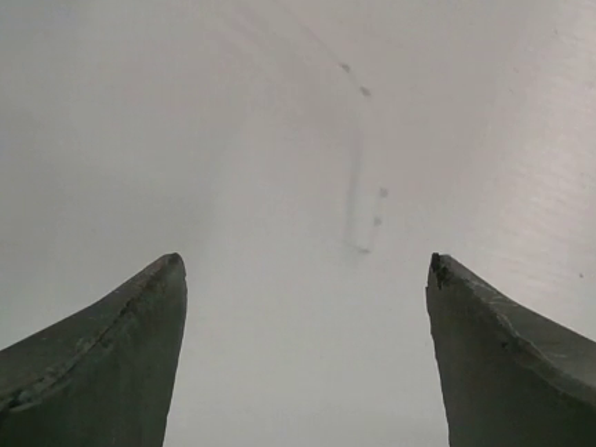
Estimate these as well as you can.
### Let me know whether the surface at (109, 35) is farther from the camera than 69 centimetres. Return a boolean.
False

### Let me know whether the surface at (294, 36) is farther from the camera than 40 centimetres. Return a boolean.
False

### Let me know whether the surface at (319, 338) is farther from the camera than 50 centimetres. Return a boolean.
False

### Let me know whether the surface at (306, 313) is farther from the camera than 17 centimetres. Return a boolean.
True

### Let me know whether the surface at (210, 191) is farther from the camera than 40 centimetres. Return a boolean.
False

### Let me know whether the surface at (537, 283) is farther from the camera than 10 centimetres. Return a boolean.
True

